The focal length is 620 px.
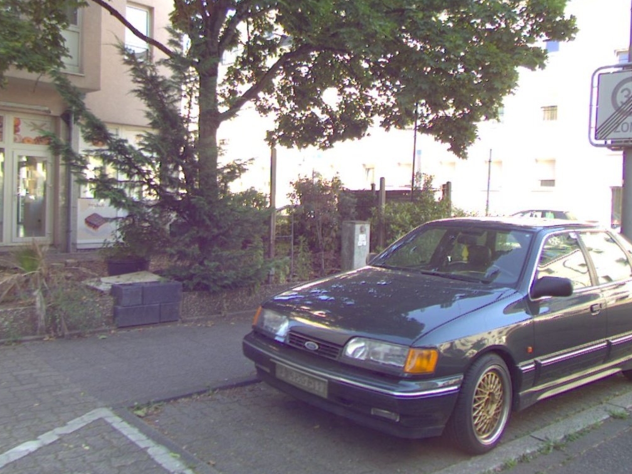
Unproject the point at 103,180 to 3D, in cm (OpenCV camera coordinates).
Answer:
(-228, -58, 649)

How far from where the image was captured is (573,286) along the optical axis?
4845 millimetres

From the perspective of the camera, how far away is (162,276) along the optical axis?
6914 millimetres

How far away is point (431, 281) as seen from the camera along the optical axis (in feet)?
14.8

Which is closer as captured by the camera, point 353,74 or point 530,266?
point 530,266

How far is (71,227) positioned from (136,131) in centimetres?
794

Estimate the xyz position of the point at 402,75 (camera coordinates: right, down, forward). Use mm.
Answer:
(1243, -2281, 9195)

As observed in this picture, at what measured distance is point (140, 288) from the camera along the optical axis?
6.45 metres

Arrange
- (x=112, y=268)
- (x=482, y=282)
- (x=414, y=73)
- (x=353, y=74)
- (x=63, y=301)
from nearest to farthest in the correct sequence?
(x=482, y=282) → (x=63, y=301) → (x=112, y=268) → (x=414, y=73) → (x=353, y=74)

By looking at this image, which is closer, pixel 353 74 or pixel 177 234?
pixel 177 234

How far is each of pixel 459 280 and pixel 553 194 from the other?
91.3ft

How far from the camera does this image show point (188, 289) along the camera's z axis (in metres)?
6.97

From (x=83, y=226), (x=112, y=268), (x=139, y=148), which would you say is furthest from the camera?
(x=83, y=226)

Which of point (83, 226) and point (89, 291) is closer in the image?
point (89, 291)

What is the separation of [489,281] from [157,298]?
3596mm

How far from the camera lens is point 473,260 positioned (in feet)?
16.0

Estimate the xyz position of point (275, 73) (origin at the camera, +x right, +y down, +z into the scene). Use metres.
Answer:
(-0.79, -3.05, 11.85)

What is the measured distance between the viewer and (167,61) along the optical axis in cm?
656

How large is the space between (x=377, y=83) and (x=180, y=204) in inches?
257

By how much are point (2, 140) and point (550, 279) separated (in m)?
12.6

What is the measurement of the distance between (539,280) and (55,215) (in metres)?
12.5

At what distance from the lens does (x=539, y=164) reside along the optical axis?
30999 millimetres

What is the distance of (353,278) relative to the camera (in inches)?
189
